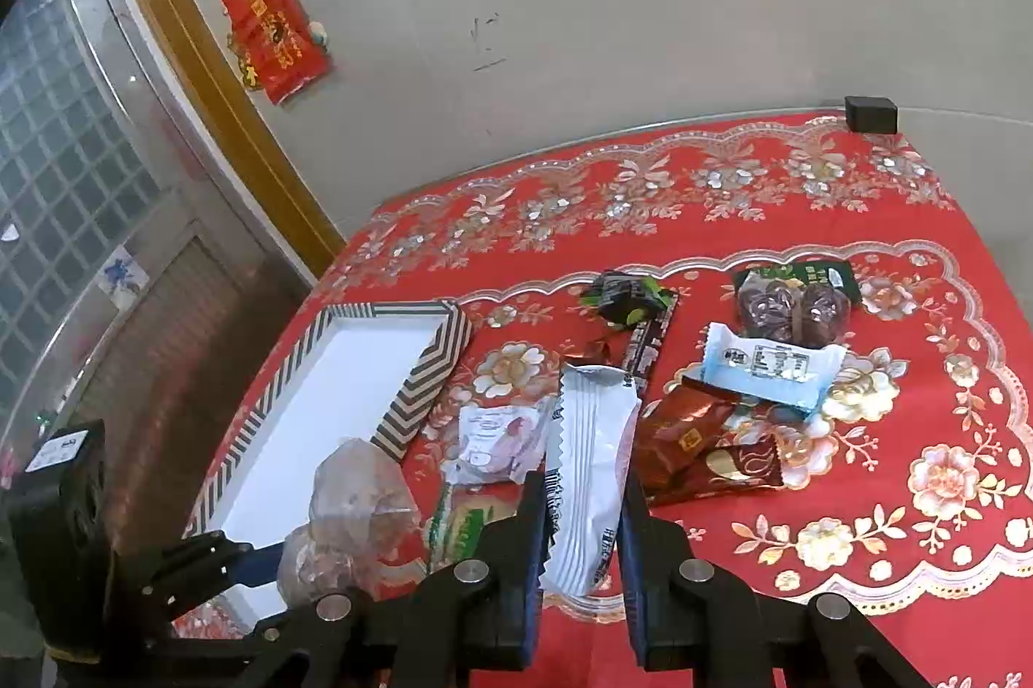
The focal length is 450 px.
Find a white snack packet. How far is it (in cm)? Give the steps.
Position in the image: (590, 437)
Opposite edges: (563, 593), (603, 366)
Size in pixels = √((603 − 563)² + (593 − 366)²) = 230 px
Actual size ≈ 5.5 cm
Depth = focal length × actual size ÷ size in pixels = 450 × 5.5 ÷ 230 = 10.8 cm
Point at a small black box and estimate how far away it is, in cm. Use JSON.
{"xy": [870, 115], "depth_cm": 38.6}
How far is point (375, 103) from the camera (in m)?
0.575
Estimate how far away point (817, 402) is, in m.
0.228
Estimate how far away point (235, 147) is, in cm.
56.6
